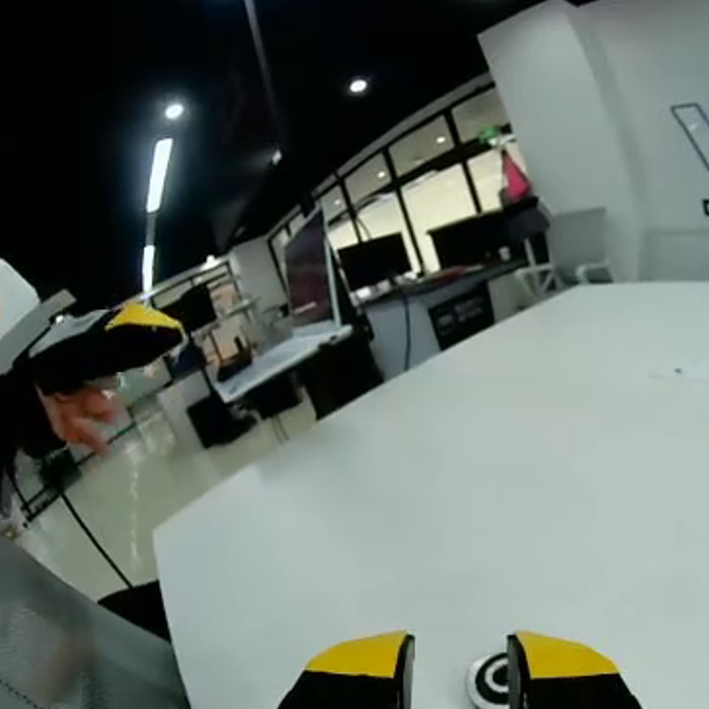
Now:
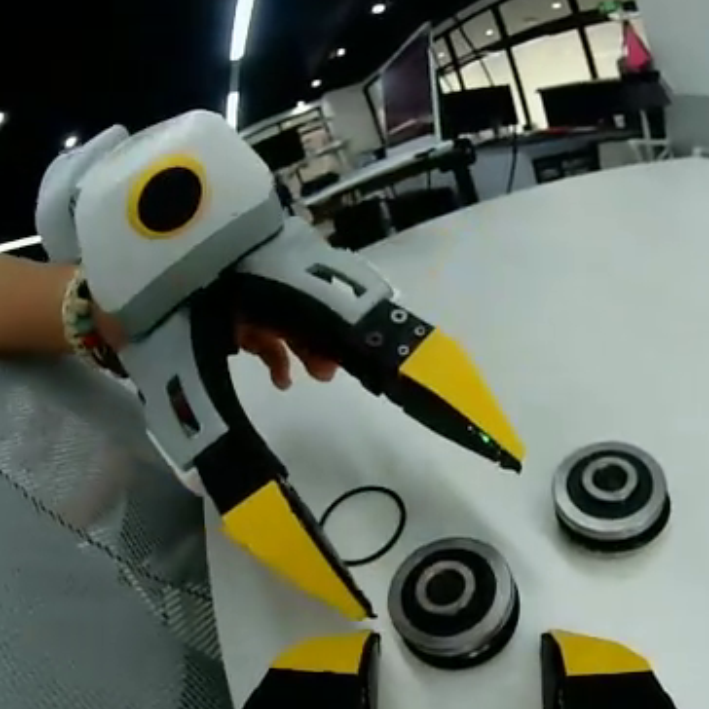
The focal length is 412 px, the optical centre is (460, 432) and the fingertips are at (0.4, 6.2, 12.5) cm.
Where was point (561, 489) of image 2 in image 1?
[472, 687]
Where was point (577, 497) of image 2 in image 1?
[484, 692]
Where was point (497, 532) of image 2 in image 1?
out of view
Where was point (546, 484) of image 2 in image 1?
[461, 684]
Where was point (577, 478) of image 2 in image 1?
[482, 673]
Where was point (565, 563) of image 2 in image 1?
out of view
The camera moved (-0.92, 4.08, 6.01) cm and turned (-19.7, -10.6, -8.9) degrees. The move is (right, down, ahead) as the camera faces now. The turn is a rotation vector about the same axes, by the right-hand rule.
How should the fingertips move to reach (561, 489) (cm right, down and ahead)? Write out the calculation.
Match in image 1: (472, 687)
Lens distortion: too large to triangulate
Depth ≈ 13.8 cm
Right of the camera = (x − centre x) × depth ÷ focal length = (561 − 460) × 13.8 ÷ 412 = 3.4 cm
Down from the camera = (y − centre y) × depth ÷ focal length = (489 − 432) × 13.8 ÷ 412 = 1.9 cm
From the fingertips = (right, down, depth) − fingertips = (3.4, 1.9, 13.8) − (0.4, 6.2, 12.5) = (3.0, -4.3, 1.3) cm
Between the fingers? no
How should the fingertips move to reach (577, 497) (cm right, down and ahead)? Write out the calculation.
Match in image 1: (484, 692)
Lens distortion: too large to triangulate
Depth ≈ 13.5 cm
Right of the camera ≈ 4.0 cm
Down from the camera ≈ 2.2 cm
From the fingertips = (right, down, depth) − fingertips = (4.0, 2.2, 13.5) − (0.4, 6.2, 12.5) = (3.6, -4.0, 1.0) cm
Between the fingers? no
